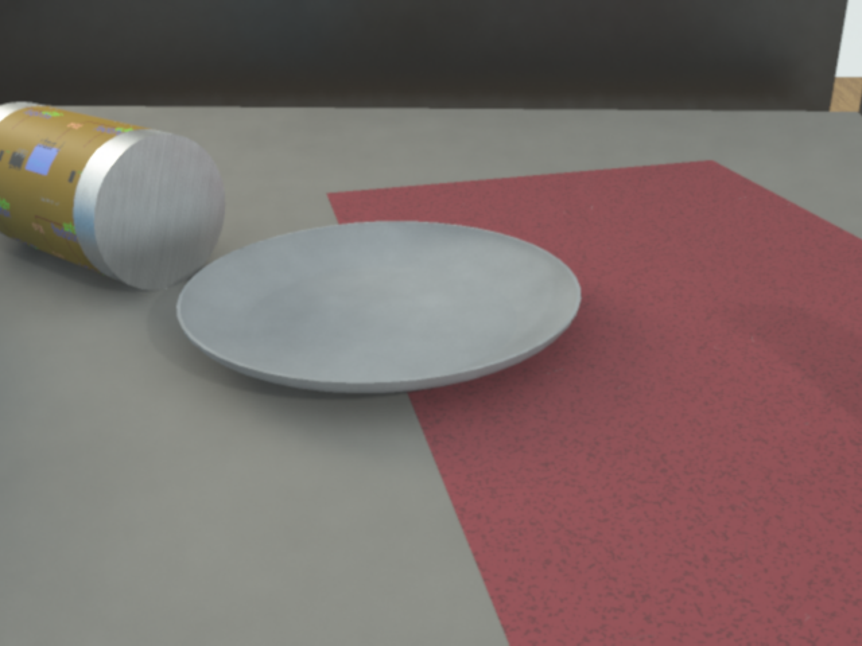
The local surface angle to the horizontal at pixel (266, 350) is 0°.
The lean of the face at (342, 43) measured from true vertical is 0°.
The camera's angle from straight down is 65°.
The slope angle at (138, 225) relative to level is 90°.
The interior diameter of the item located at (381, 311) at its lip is 153 millimeters.
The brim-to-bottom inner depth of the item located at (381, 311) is 13 millimeters.
